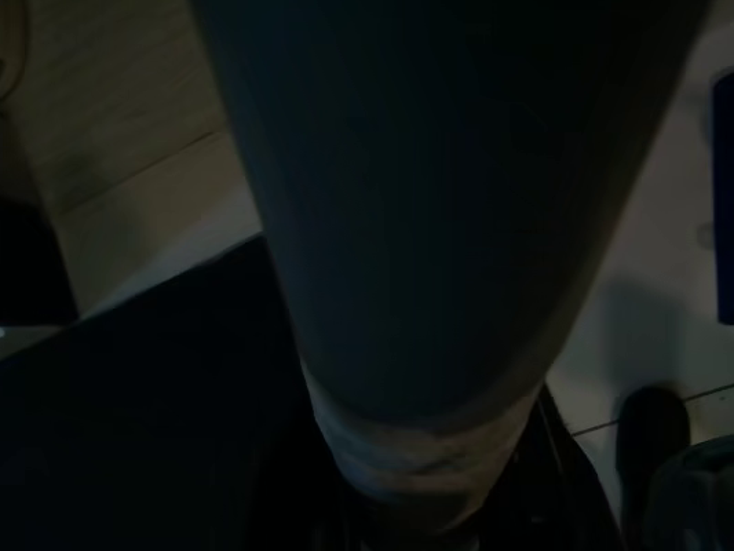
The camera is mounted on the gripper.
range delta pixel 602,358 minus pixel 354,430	50.5 centimeters.
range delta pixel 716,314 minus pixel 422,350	47.5 centimeters.
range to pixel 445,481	6.3 centimeters.
